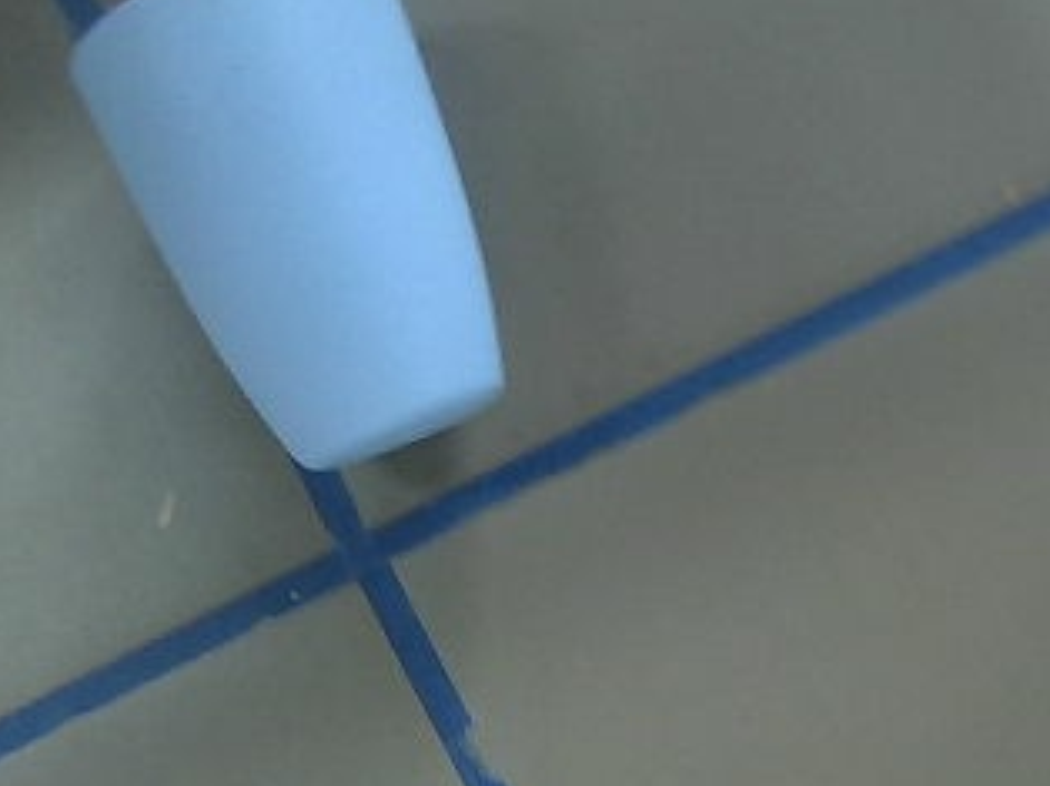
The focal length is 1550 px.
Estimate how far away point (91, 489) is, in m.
0.412
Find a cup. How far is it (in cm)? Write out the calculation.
Pixel: (259, 98)
Opposite edges: (164, 259), (446, 146)
Span in the image = √((446 − 164)² + (259 − 146)²) = 304 px
Real span ≈ 7.1 cm
Distance = focal length × real span ÷ span in the image = 1550 × 7.1 ÷ 304 = 36.2 cm
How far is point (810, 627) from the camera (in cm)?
41.4
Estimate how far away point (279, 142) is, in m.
0.340
